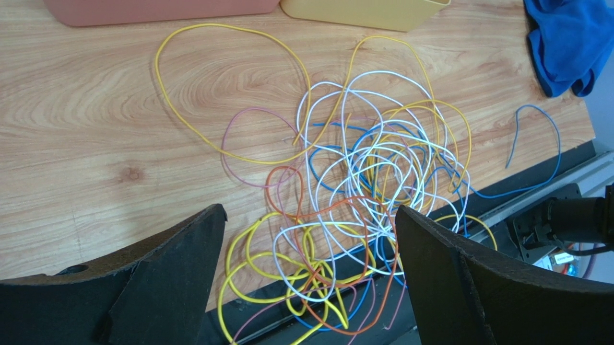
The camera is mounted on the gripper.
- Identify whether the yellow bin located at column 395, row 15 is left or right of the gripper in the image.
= right
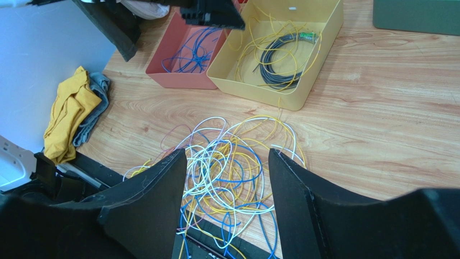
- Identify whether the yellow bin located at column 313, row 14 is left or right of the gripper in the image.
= right
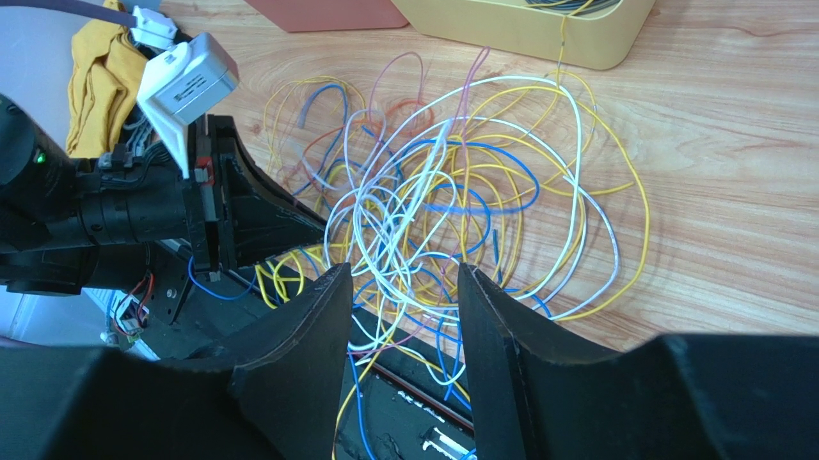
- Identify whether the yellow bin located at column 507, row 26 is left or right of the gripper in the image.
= right
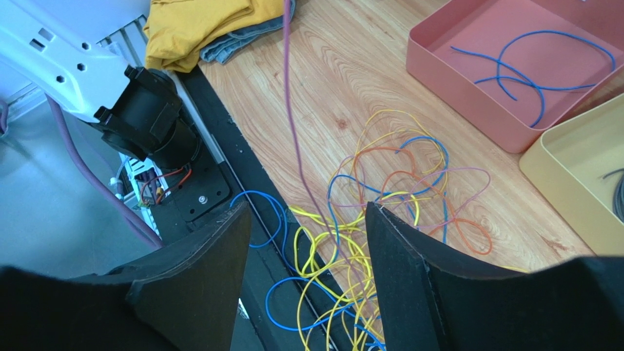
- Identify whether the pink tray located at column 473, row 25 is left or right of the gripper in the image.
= right
